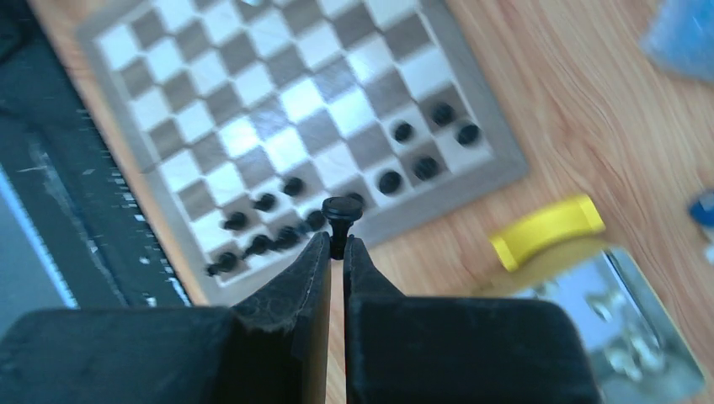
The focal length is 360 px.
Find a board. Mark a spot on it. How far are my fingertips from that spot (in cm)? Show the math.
Where the fingertips would meet: at (338, 243), depth ≈ 14.9 cm
Board: at (263, 93), depth ≈ 29.1 cm
Forward = object depth − fingertip depth = 29.1 − 14.9 = 14.2 cm
Right of the fingertips ≈ -6.6 cm
Down from the fingertips ≈ -10.4 cm
Straight-line distance = √(forward² + right² + down²) = √(14.2² + (-6.6)² + (-10.4)²) = 18.8 cm
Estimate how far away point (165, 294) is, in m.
0.356
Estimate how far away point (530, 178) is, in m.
0.286
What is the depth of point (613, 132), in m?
0.271
